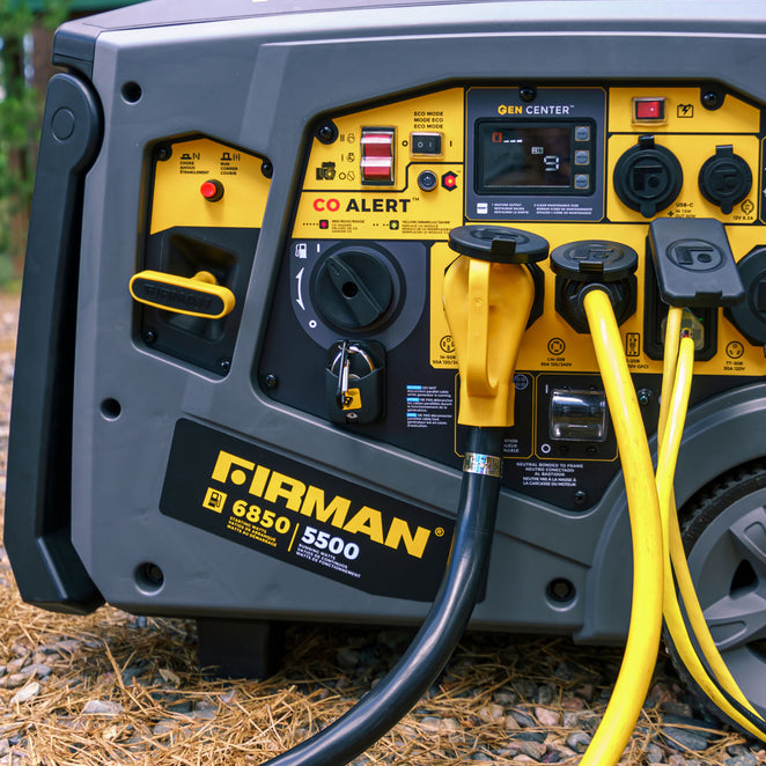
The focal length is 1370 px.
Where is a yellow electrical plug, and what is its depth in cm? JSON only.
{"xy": [490, 315], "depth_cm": 86.8}
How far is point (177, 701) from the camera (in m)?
0.950
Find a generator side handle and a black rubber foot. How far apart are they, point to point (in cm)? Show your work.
Generator side handle: at (50, 360), depth ≈ 94.3 cm
Black rubber foot: at (241, 647), depth ≈ 97.1 cm
Offset across the image ≈ 24.0 cm
Depth offset = 97.1 − 94.3 = 2.8 cm
Total distance = √(offset across the image² + depth offset²) = √(24.0² + 2.8²) = 24.2 cm
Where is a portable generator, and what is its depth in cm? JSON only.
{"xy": [339, 334], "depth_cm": 93.2}
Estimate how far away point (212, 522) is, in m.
0.938
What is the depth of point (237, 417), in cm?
92.9
